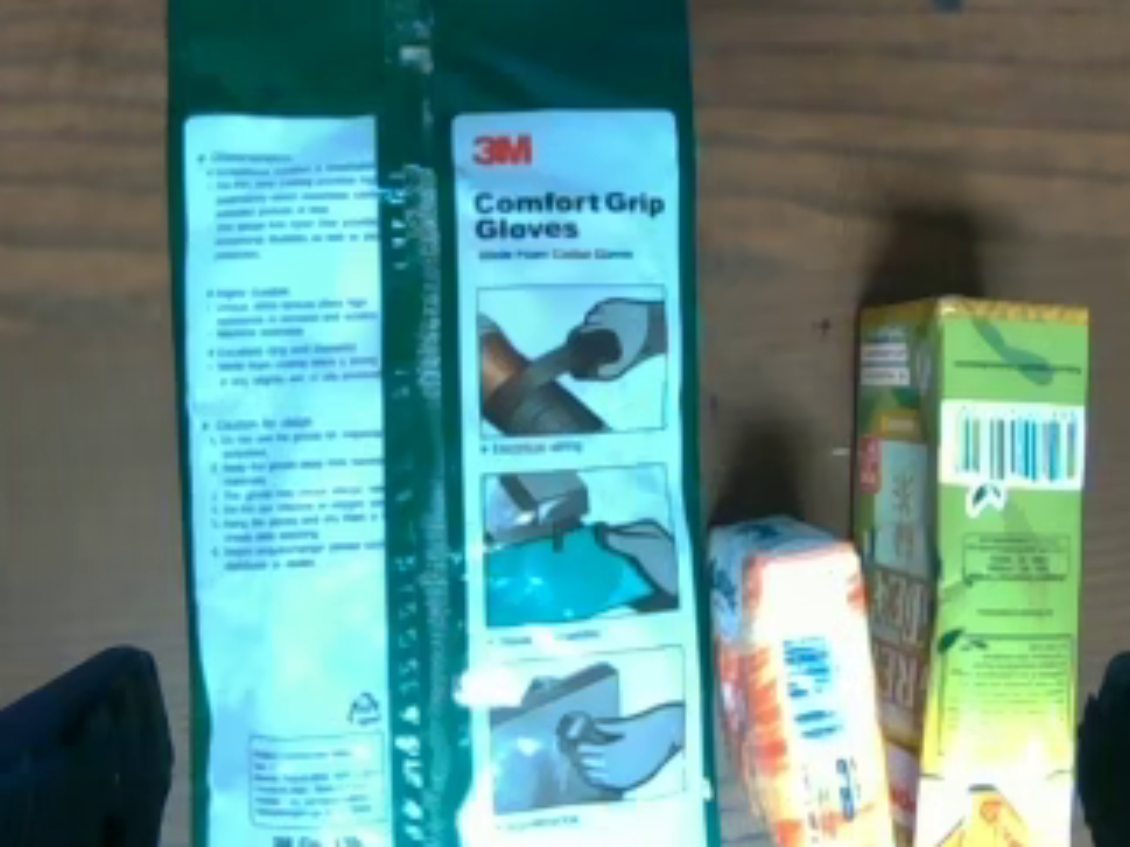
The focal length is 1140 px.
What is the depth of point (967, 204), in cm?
32.6
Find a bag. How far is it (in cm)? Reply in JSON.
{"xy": [435, 106], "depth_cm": 30.2}
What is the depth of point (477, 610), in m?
0.287
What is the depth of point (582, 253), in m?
0.300
